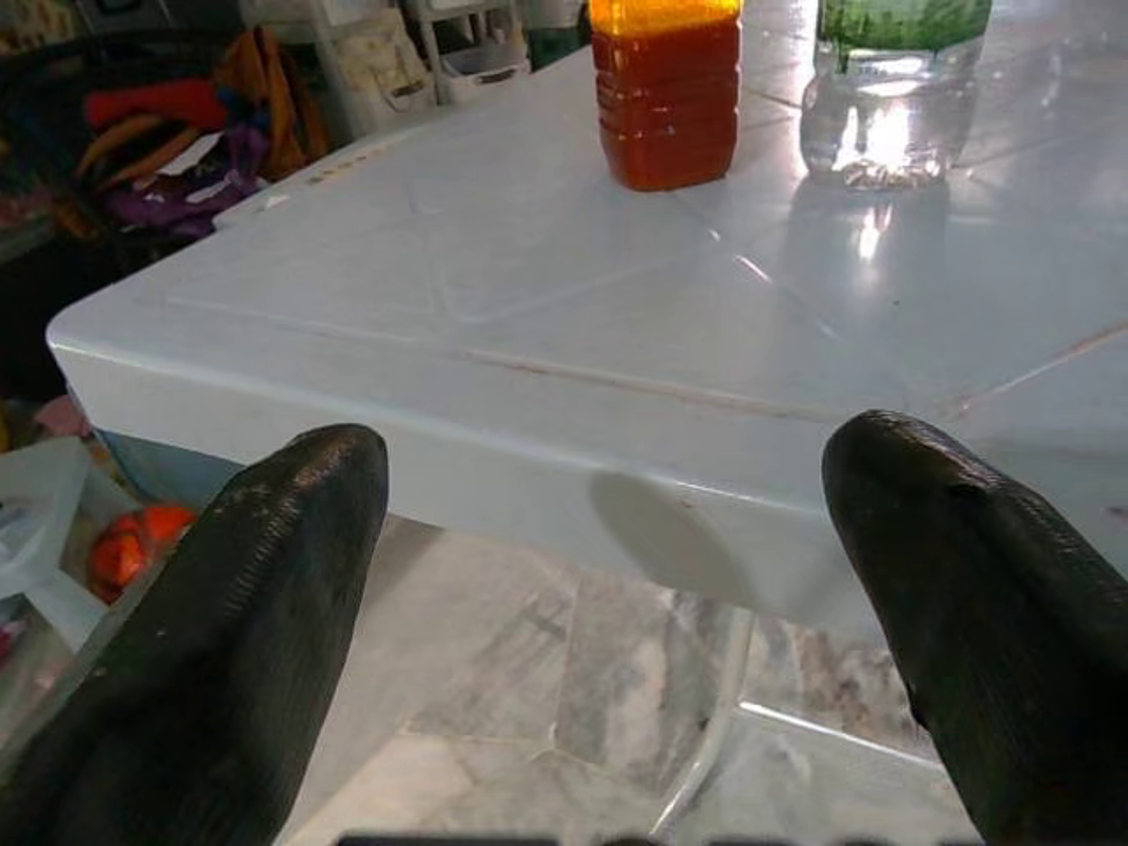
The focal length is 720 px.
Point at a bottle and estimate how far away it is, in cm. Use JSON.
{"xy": [667, 53], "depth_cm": 27.9}
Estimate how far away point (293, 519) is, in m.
0.072
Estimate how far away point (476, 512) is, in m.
0.205
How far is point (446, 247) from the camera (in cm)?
29.5
